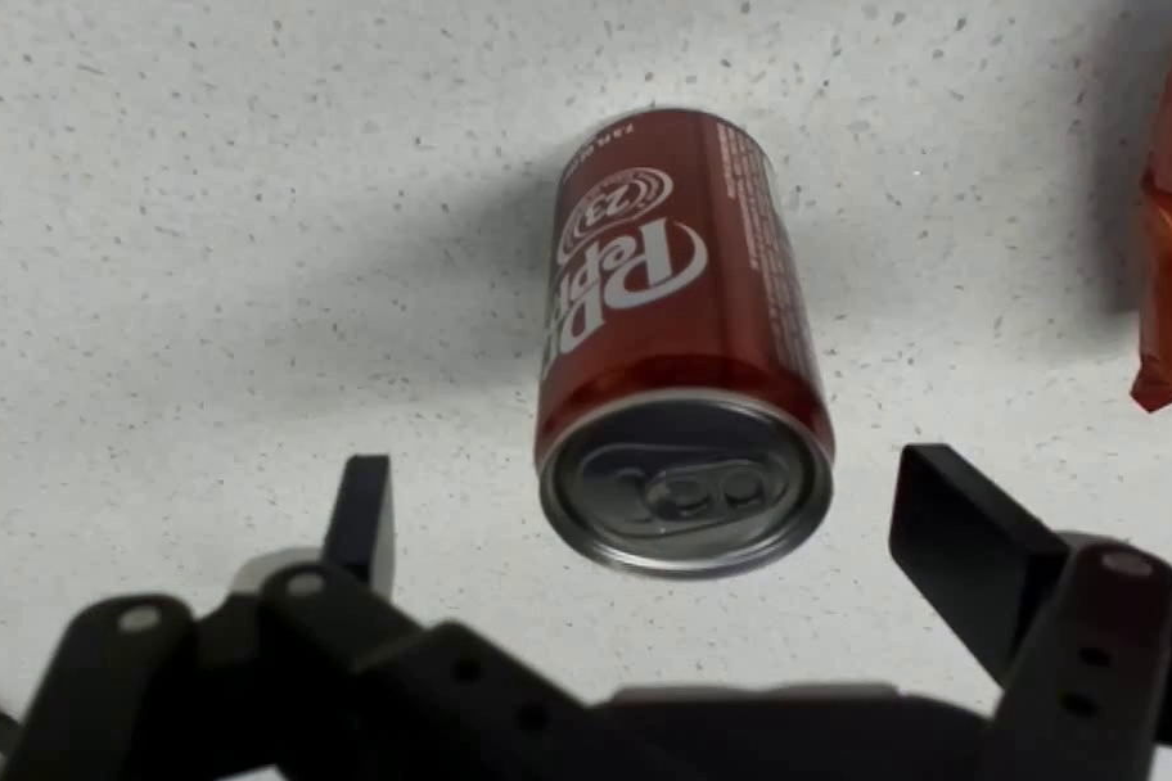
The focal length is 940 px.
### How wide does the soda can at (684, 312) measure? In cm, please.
5.1

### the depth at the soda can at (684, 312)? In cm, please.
17.2

